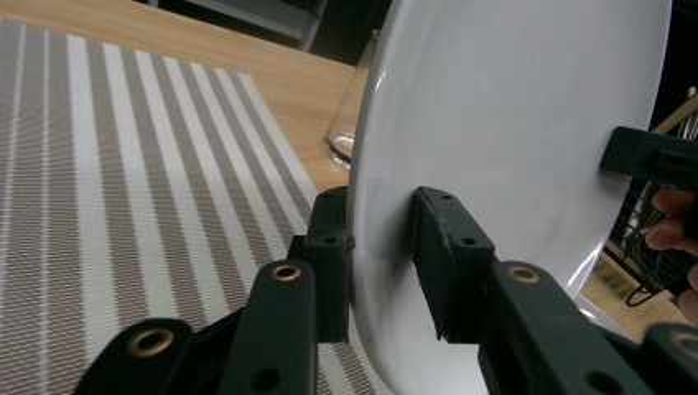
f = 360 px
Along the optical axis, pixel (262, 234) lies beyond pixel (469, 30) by 12.1 centimeters.
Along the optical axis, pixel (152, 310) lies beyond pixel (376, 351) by 6.2 centimeters.
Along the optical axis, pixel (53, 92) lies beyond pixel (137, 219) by 4.2 centimeters.
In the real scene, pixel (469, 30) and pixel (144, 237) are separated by 17.0 centimeters, point to point.
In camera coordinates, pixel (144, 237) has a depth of 17.7 centimeters.
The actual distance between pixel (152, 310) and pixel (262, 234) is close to 7.8 centimeters.
